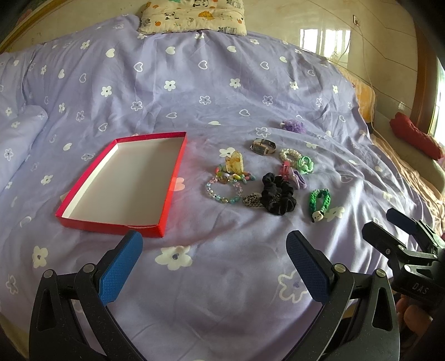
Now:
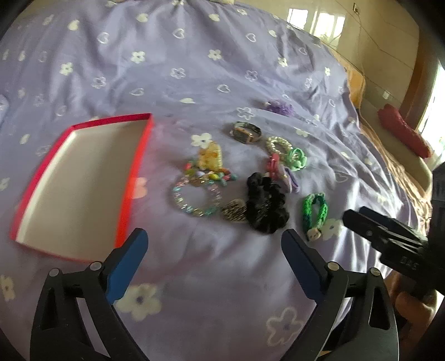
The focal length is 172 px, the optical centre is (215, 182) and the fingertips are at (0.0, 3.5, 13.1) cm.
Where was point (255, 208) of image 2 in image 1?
[268, 195]
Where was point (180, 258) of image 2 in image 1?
[211, 228]
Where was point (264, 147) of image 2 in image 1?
[278, 157]
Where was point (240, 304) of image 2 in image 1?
[256, 261]
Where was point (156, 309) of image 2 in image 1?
[188, 263]
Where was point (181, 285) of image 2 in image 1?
[210, 246]
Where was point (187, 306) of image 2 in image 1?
[214, 261]
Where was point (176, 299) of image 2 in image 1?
[205, 256]
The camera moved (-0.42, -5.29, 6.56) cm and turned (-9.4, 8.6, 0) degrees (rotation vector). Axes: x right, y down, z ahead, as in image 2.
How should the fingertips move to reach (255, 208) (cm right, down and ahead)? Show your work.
Same point in image 1: (268, 195)
Lens distortion: small
With the camera's turn undone = (268, 195) rotated by (9.4, -8.6, 0) degrees = (241, 167)
Disparity in y = 167 - 208 = -41 px
Pixels from centre = 167 - 182 = -15 px
Depth = (focal length · move down - pixels from centre · move ahead) / disparity = (172 · (-5.29) - (-15) · 6.56) / (-41) = (-909.88 - (-98.4)) / (-41) = -811.48 / (-41) = 19.8 cm
Right of the camera = (x - centre x) · depth / focal length = (255 - 215) · 19.8 / 172 = 4.6 cm
Down from the camera = (y - centre y) · depth / focal length = (208 - 182) · 19.8 / 172 = 3.0 cm
Offset = (right, down, depth) - fingertips = (4.6, 3.0, 19.8) - (0.0, 3.5, 13.1) = (4.6, -0.5, 6.7) cm
Between the fingers? no
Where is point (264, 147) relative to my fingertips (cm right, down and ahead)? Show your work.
Same point in image 1: (278, 157)
Lens distortion: small
With the camera's turn undone = (278, 157) rotated by (9.4, -8.6, 0) degrees = (252, 129)
Disparity in y = 129 - 147 = -18 px
Pixels from centre = 129 - 182 = -53 px
Depth = (focal length · move down - pixels from centre · move ahead) / disparity = (172 · (-5.29) - (-53) · 6.56) / (-18) = (-909.88 - (-347.68)) / (-18) = -562.2 / (-18) = 31.2 cm
Right of the camera ≈ 9.4 cm
Down from the camera ≈ -6.7 cm
Offset = (right, down, depth) - fingertips = (9.4, -6.7, 31.2) - (0.0, 3.5, 13.1) = (9.4, -10.2, 18.1) cm
Between the fingers? no
